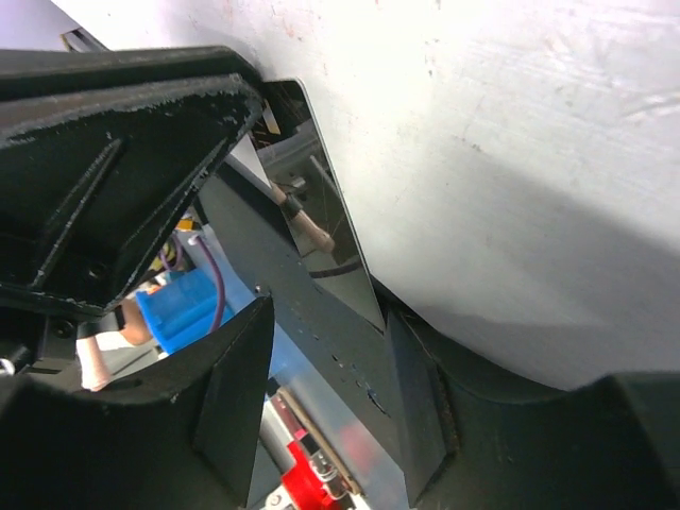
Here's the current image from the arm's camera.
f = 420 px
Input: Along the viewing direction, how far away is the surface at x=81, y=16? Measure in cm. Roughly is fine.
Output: around 33cm
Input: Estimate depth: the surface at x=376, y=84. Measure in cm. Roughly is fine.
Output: around 8cm
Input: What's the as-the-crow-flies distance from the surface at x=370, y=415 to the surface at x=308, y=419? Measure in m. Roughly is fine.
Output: around 0.33m
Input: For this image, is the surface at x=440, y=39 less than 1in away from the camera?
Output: nope
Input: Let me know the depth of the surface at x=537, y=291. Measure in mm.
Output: around 72mm
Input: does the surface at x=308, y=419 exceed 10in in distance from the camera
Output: yep
